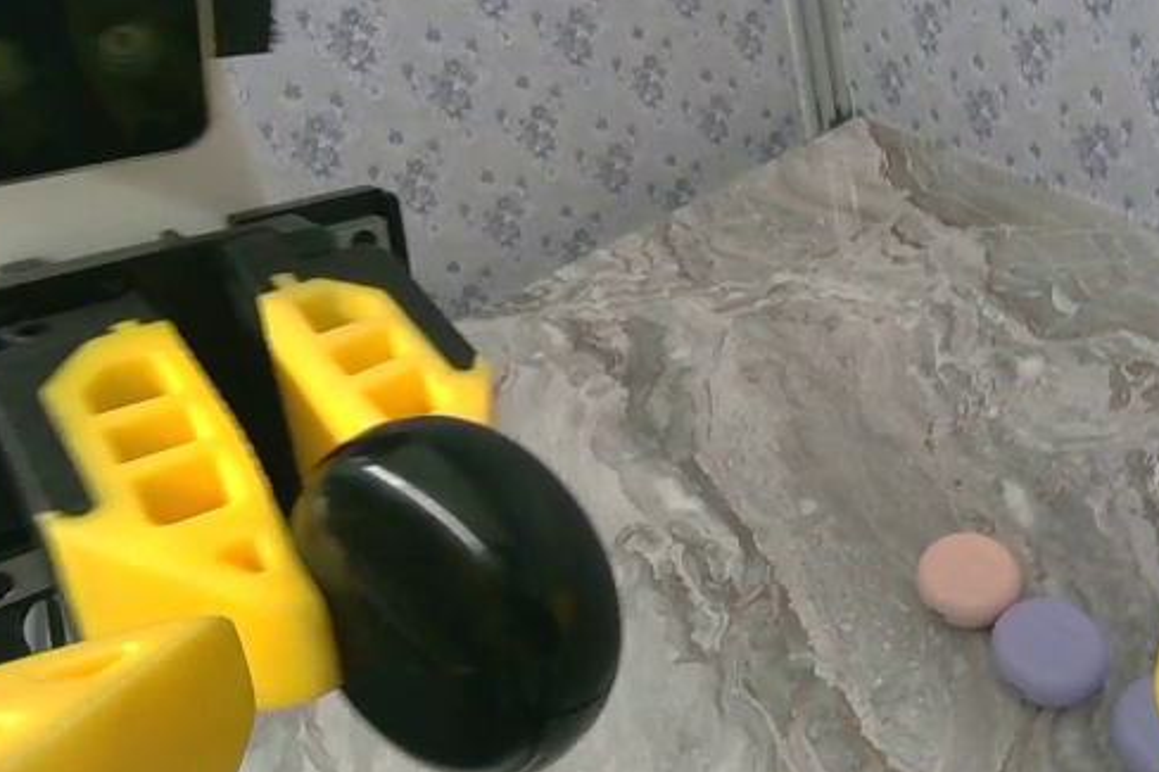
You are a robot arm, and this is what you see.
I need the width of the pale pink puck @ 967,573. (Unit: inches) 1.8 inches.
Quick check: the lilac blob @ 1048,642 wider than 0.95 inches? Yes.
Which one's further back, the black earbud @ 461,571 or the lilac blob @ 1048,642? The lilac blob.
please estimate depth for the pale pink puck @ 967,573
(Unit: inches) 17.7 inches.
